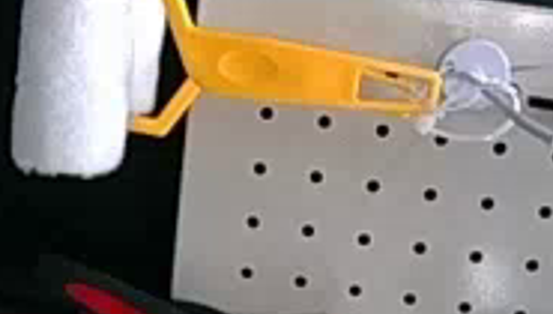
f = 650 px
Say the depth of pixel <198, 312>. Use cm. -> I'd estimate 37.7 cm.
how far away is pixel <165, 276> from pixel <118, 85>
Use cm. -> I'd say 16.4 cm.
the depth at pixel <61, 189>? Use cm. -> I'd say 39.9 cm.
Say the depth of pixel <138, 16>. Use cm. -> Estimated at 27.2 cm.
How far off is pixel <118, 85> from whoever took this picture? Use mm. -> 266 mm, roughly.
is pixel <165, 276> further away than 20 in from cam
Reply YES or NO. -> NO
